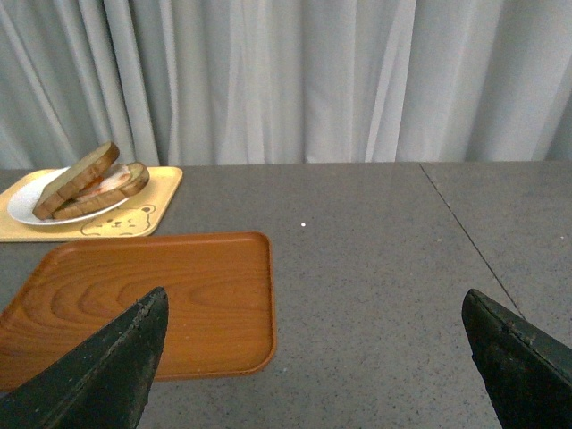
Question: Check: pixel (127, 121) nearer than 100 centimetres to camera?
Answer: Yes.

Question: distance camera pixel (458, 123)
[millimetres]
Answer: Estimated at 697 millimetres.

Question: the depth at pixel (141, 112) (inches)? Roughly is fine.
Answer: Around 26 inches.

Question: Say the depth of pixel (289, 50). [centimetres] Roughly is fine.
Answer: It's about 63 centimetres away.

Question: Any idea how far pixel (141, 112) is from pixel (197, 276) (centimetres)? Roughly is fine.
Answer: They're about 39 centimetres apart.

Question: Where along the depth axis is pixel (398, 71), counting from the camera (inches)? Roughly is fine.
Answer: I'd estimate 24 inches.

